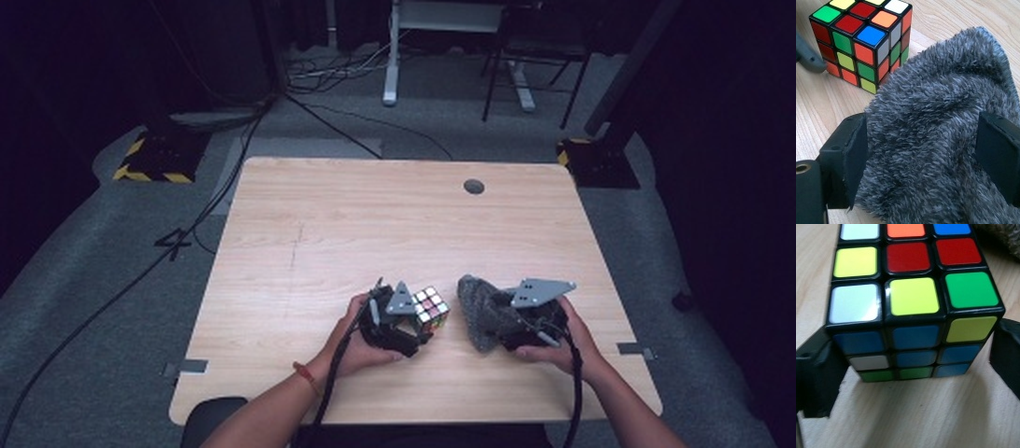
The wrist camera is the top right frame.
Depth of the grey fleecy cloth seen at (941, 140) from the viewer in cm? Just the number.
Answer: 10.9
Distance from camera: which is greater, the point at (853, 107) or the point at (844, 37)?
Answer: point at (853, 107)
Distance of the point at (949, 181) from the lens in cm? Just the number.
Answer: 10.5
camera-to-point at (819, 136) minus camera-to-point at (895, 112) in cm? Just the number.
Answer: 4.9
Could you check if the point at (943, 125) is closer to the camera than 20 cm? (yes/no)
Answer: Yes.
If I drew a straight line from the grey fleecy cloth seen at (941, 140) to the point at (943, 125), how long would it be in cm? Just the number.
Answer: 0.8
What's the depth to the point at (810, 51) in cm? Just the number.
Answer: 14.7
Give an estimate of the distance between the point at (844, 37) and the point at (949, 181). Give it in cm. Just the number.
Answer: 11.4
